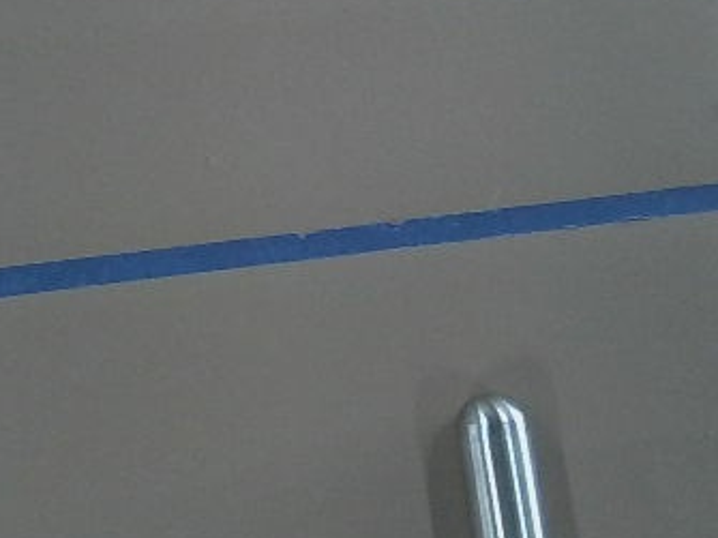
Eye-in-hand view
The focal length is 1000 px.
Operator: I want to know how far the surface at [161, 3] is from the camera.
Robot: 0.342 meters.
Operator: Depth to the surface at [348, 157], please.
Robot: 0.347 meters.
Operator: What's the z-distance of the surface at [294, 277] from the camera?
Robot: 0.344 meters.
